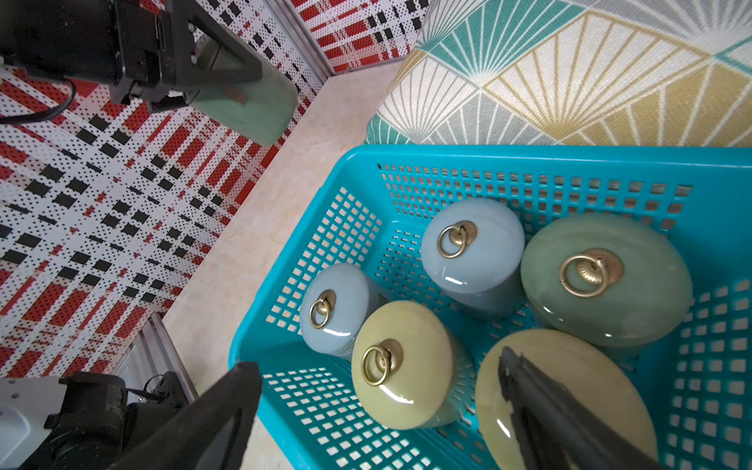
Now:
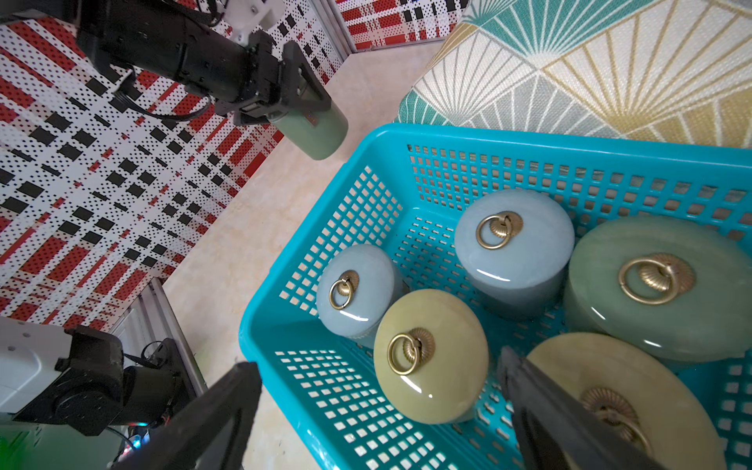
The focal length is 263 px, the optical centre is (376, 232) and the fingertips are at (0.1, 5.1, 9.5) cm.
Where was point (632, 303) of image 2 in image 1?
[573, 298]
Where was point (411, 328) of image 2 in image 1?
[382, 339]
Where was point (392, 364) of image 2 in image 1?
[366, 376]
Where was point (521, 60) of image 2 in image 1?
[465, 80]
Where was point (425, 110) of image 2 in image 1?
[389, 131]
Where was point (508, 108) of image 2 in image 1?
[459, 124]
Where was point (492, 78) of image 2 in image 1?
[443, 98]
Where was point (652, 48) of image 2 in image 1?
[571, 63]
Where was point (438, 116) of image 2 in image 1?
[400, 136]
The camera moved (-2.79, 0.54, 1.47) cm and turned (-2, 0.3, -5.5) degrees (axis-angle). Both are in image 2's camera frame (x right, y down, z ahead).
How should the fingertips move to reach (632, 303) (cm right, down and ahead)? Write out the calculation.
In image 1: (573, 298)
Lens distortion: small
Corrected for the turn = (573, 298) rotated by (2, -0.3, 5.5) degrees = (562, 306)
Shift in x = 562 - 632 = -70 px
Pixels from centre = 562 - 376 = 186 px
Depth = (focal length * move right - pixels from centre * move ahead) / shift = (263 * (-2.79) - 186 * 1.47) / (-70) = (-733.77 - 273.42) / (-70) = -1007.19 / (-70) = 14.4 cm
Right of the camera ~ 14.0 cm
Down from the camera ~ 3.7 cm
From the fingertips = (right, down, depth) - fingertips = (14.0, 3.7, 14.4) - (0.1, 5.1, 9.5) = (13.9, -1.4, 4.9) cm
Would the fingertips close on that exact spot? no
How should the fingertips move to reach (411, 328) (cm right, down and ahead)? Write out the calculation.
In image 1: (382, 339)
Lens distortion: small
Corrected for the turn = (382, 339) rotated by (2, -0.3, 5.5) degrees = (371, 328)
Shift in x = 371 - 411 = -40 px
Pixels from centre = 371 - 376 = -5 px
Depth = (focal length * move right - pixels from centre * move ahead) / shift = (263 * (-2.79) - (-5) * 1.47) / (-40) = (-733.77 - (-7.35)) / (-40) = -726.42 / (-40) = 18.2 cm
Right of the camera ~ 2.4 cm
Down from the camera ~ 6.2 cm
From the fingertips = (right, down, depth) - fingertips = (2.4, 6.2, 18.2) - (0.1, 5.1, 9.5) = (2.3, 1.1, 8.7) cm
Would the fingertips close on that exact spot? no
